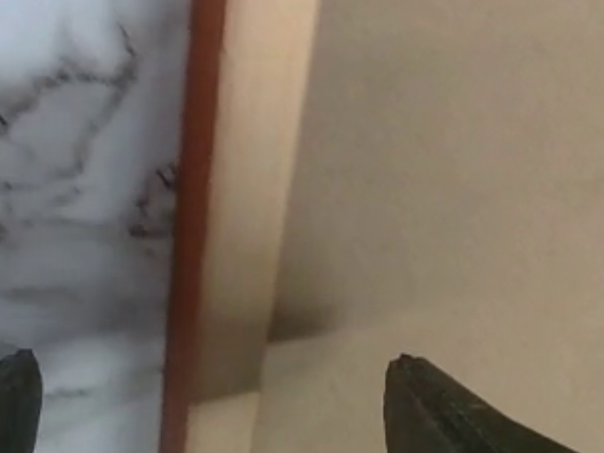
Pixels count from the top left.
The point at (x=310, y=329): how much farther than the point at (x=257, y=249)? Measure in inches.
About 1.4 inches.
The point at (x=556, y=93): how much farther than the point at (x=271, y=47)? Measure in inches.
About 1.8 inches.
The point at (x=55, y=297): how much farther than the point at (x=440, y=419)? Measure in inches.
About 1.4 inches.
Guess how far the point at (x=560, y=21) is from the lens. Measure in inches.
About 6.2 inches.
